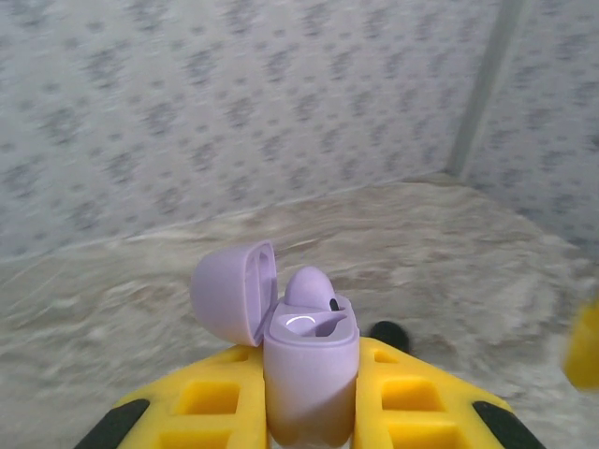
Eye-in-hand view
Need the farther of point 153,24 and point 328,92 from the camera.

point 328,92

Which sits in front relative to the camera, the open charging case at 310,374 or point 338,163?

the open charging case at 310,374

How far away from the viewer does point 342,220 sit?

63.9 centimetres

